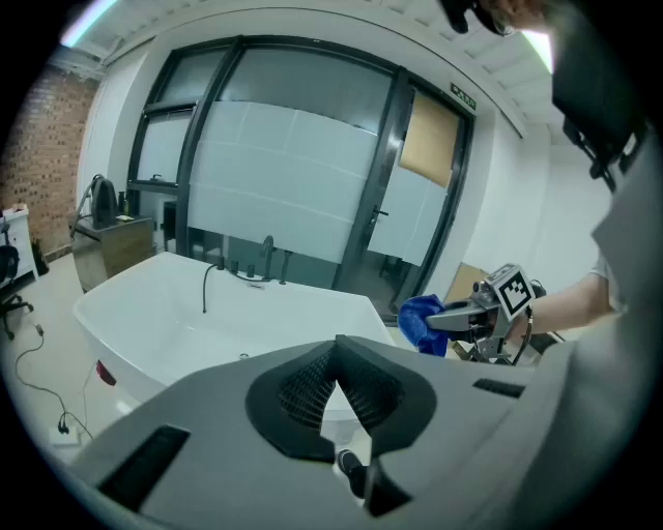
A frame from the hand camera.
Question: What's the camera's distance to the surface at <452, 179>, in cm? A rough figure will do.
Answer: 116

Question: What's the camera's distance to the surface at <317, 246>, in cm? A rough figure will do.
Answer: 125

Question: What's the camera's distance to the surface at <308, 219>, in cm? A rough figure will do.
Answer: 117

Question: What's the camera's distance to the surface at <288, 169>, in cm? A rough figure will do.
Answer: 102

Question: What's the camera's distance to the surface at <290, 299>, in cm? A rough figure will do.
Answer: 82

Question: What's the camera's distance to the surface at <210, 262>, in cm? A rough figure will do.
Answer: 120

